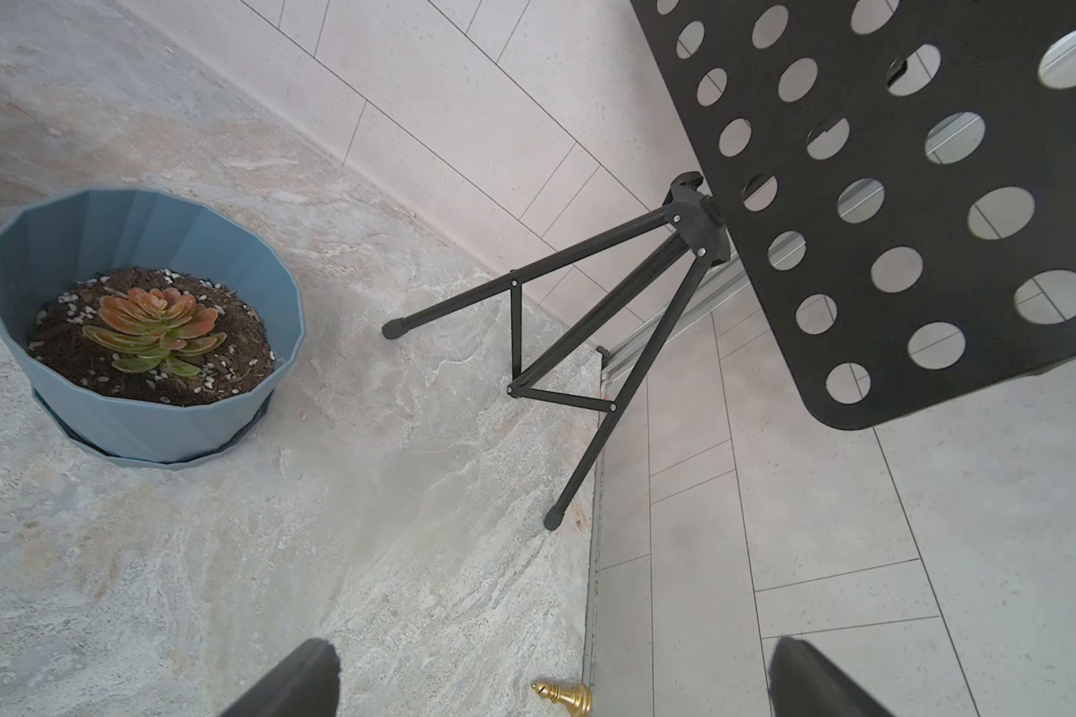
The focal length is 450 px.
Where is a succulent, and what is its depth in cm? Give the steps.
Pixel: (159, 321)
Opposite edges: (151, 369), (157, 289)
Apparent size = sqrt((157 - 151)^2 + (369 - 289)^2) = 80 px
True size ≈ 4.9 cm
Distance from the camera = focal length * true size / apparent size = 450 * 4.9 / 80 = 27.6 cm
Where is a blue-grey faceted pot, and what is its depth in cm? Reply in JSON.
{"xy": [73, 237], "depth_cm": 26.5}
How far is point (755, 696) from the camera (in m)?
0.379
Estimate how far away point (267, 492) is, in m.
0.360
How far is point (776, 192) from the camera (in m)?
0.292
